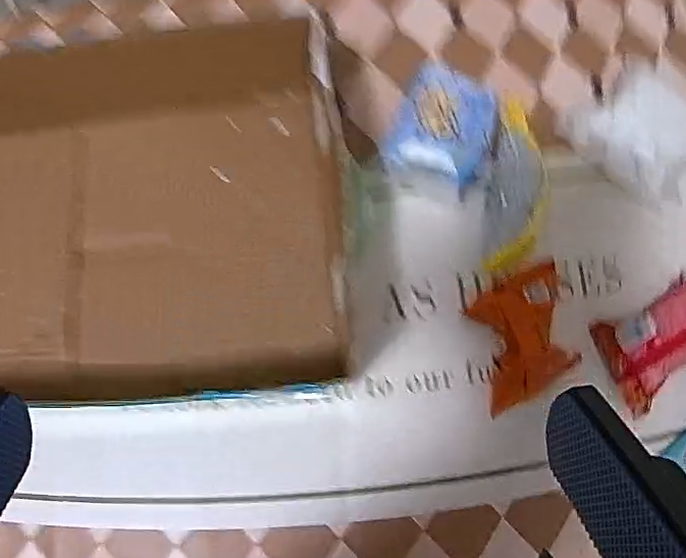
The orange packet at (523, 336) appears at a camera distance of 0.43 m.
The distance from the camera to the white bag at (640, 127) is 0.44 m.
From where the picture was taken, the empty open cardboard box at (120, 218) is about 0.46 m away.
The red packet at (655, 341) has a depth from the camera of 0.42 m.
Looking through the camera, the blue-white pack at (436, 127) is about 0.46 m away.
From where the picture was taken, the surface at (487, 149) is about 0.46 m away.
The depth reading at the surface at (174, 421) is 0.43 m.
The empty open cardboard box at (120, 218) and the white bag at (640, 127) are 0.41 m apart.
